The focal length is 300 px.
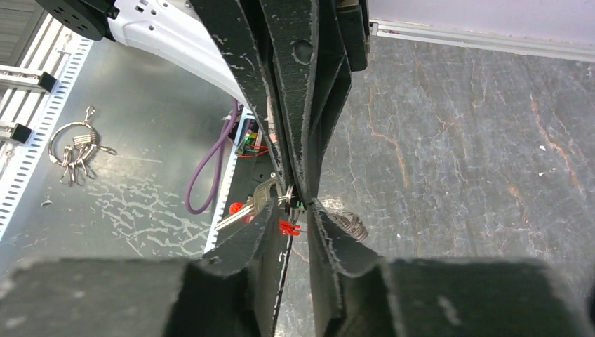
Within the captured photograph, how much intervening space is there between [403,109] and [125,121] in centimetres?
49.7

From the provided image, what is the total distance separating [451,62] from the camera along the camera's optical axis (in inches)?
21.87

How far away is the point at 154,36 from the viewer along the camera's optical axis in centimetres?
33.8

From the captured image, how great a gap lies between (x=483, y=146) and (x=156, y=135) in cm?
56.1

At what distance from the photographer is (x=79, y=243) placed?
0.48 m

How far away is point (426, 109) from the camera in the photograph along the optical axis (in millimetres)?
529

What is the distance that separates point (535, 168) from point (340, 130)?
321 millimetres

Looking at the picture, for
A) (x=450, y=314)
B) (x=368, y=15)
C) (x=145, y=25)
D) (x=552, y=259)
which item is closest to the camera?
(x=450, y=314)

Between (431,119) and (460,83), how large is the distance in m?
0.09

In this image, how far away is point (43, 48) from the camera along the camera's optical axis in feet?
1.98

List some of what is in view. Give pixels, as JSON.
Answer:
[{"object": "small green-headed key", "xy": [262, 197]}]

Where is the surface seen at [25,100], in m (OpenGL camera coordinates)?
(-0.510, 0.131, -0.568)

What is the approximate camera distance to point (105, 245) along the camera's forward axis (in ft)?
1.57

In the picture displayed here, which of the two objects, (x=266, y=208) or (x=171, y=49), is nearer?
(x=266, y=208)

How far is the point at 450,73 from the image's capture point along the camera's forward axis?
549mm

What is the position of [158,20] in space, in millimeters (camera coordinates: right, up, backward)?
(-155, 168, -339)

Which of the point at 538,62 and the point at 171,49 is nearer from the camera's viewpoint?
the point at 171,49

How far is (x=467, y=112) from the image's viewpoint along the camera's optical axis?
524 millimetres
